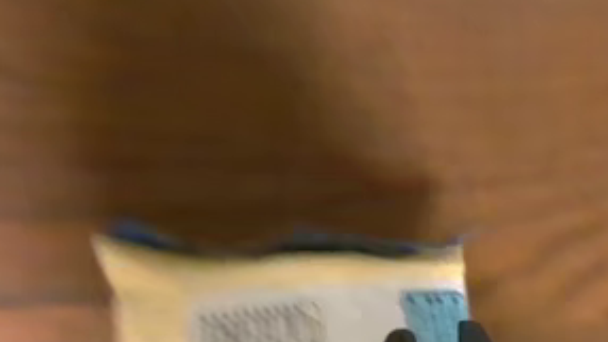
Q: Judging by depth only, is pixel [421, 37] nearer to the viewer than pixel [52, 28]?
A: No
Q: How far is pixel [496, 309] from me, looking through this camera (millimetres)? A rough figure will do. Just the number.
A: 302
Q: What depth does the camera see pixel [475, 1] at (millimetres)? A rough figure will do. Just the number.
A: 327
